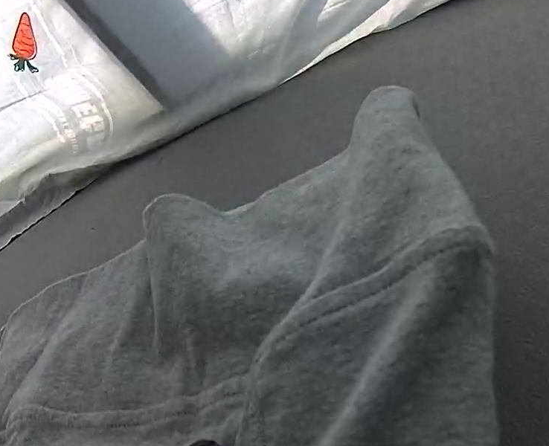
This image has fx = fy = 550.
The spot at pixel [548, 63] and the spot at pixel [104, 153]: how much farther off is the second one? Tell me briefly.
About 26.1 cm.
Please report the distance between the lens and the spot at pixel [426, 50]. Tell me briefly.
30.9 cm.
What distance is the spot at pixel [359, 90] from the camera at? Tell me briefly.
Maybe 32.3 cm.
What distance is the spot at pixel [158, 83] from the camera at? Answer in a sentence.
I'd estimate 44.4 cm.
